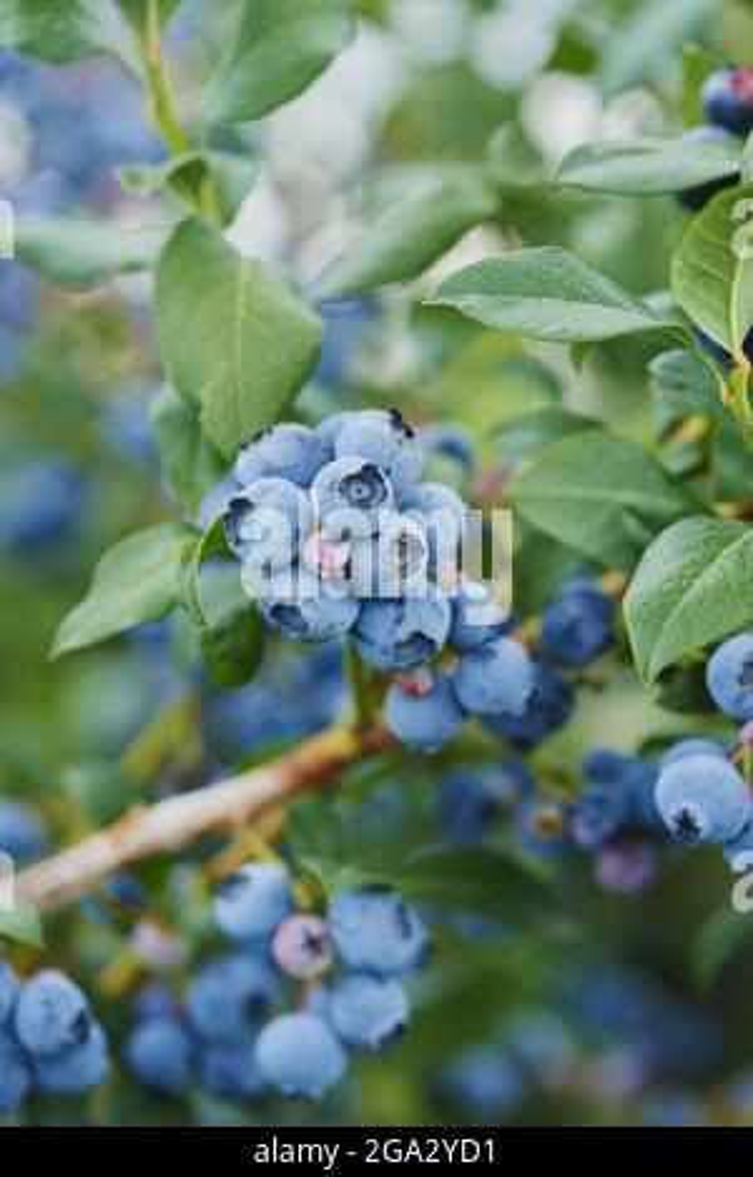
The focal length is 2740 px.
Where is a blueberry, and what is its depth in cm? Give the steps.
Position in the image: (307, 606)
Endpoints: (262, 593), (355, 621)
Span in the image = √((355 − 262)² + (621 − 593)²) = 97 px
Physical span ≈ 1.6 cm
Depth = focal length × physical span ÷ span in the image = 2740 × 1.6 ÷ 97 = 45.2 cm
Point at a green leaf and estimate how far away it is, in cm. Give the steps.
Position in the image: (545, 297)
Endpoints: (443, 282), (668, 324)
Span in the image = √((668 − 443)² + (324 − 282)²) = 229 px
Physical span ≈ 3.7 cm
Depth = focal length × physical span ÷ span in the image = 2740 × 3.7 ÷ 229 = 44.3 cm
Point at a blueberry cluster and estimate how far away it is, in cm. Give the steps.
Position in the image: (397, 580)
Endpoints: (242, 450), (563, 721)
Span in the image = √((563 − 242)² + (721 − 450)²) = 420 px
Physical span ≈ 6.9 cm
Depth = focal length × physical span ÷ span in the image = 2740 × 6.9 ÷ 420 = 45.0 cm
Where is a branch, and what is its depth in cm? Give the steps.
Position in the image: (197, 814)
Endpoints: (16, 894), (382, 734)
Span in the image = √((382 − 16)² + (894 − 734)²) = 399 px
Physical span ≈ 7.8 cm
Depth = focal length × physical span ÷ span in the image = 2740 × 7.8 ÷ 399 = 53.6 cm
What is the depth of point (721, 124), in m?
0.507
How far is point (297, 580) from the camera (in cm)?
43.8
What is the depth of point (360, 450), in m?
0.442
